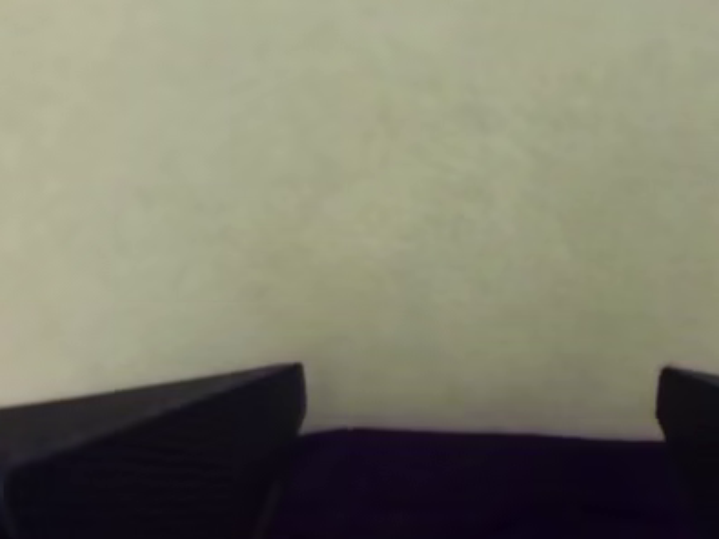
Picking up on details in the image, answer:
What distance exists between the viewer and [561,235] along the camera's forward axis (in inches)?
6.30

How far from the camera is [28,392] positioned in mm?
140

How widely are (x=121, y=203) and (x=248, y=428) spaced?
84mm

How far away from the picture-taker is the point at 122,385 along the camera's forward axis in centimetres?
14.3

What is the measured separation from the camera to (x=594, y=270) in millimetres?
158

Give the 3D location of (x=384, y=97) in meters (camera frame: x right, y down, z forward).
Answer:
(0.006, -0.046, 0.165)

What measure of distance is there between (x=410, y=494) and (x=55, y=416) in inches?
3.68

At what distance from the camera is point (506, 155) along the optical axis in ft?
0.537

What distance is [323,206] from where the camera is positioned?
156mm

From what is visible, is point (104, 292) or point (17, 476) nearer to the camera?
point (17, 476)

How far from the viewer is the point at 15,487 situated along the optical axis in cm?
4.8

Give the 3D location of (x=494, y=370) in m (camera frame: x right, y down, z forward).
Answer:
(0.033, 0.025, 0.151)

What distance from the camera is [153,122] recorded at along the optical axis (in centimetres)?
15.8

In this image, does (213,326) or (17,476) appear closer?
(17,476)

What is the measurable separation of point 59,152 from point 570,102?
0.144 meters

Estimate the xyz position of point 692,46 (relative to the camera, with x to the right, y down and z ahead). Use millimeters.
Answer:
(109, -75, 179)

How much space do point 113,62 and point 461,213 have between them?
0.105 metres

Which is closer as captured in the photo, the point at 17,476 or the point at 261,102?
the point at 17,476

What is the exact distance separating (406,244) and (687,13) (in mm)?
131

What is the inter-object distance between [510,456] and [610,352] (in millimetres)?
39

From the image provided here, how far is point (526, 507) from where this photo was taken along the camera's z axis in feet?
0.462
